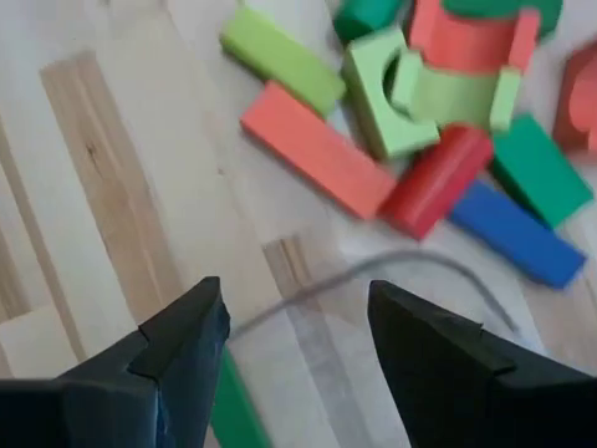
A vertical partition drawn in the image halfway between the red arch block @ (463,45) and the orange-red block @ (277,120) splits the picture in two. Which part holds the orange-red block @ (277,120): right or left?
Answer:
left
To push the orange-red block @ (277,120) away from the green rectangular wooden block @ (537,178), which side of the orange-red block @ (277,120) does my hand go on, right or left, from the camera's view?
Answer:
right
